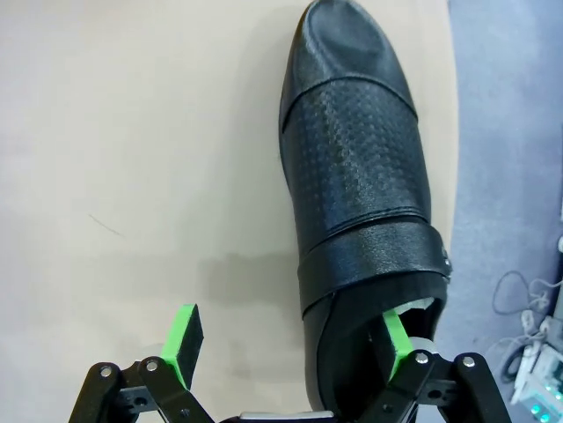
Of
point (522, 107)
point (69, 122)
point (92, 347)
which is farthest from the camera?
point (522, 107)

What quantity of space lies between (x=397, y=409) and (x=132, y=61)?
22.9 cm

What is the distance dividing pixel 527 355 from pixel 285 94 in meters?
2.059

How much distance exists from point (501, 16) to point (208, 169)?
1656mm

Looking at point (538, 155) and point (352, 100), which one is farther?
point (538, 155)

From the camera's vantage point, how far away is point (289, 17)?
0.597 feet

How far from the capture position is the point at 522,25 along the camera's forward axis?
3.427 feet

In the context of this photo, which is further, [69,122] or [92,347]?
[92,347]

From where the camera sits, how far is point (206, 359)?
0.221m

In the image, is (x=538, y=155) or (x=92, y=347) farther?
(x=538, y=155)

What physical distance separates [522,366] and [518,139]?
130.3cm

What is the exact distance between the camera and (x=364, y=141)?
0.146 m

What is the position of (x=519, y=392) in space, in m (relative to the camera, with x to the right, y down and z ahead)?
(1.524, 1.115, 1.403)

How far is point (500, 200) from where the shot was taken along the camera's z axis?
1.180 metres

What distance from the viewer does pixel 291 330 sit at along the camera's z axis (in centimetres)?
22.2

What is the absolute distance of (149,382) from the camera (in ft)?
0.272

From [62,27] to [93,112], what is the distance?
80 mm

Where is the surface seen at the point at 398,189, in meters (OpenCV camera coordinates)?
(0.052, -0.013, 0.137)

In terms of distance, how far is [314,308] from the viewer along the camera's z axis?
0.443 ft

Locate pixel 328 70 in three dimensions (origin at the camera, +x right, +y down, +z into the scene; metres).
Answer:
(0.025, -0.078, 0.156)

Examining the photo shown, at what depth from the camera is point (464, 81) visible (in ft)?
3.524

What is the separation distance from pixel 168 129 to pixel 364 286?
15.0 cm

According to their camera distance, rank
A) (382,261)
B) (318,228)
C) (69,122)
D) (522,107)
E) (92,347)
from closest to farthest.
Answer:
(382,261) < (318,228) < (69,122) < (92,347) < (522,107)
